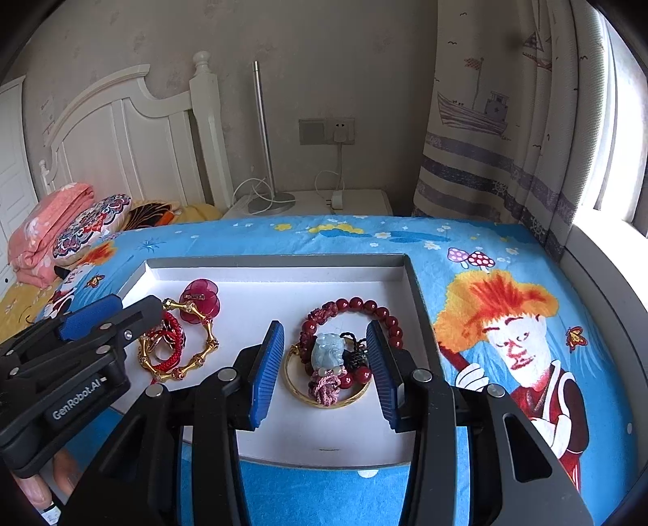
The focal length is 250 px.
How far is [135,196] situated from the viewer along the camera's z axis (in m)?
0.83

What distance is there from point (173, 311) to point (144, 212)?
0.73 meters

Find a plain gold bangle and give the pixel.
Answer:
(296, 384)

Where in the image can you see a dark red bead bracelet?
(377, 308)

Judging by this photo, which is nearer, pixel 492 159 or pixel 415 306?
pixel 415 306

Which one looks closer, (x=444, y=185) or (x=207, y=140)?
(x=444, y=185)

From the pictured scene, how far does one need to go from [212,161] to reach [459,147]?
2.395ft

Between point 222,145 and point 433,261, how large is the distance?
784 mm

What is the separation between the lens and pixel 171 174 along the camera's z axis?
2.551 ft

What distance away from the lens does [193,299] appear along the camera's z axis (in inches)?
7.81

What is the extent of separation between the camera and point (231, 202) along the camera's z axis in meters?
0.84

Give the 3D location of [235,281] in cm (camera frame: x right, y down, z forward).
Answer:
(-9.1, 1.4, 24.4)

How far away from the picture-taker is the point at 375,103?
643 mm

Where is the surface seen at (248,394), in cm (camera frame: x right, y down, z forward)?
(-2.5, 4.1, 7.1)

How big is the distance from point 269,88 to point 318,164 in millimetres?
316

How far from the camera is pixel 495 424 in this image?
4.9 cm

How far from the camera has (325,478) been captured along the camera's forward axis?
107mm

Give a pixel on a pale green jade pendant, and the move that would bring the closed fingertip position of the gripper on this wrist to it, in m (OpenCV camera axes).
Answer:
(330, 350), offset (0.002, 0.016, 0.022)

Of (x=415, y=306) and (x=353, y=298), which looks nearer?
(x=415, y=306)

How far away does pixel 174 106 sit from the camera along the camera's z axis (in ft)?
1.99
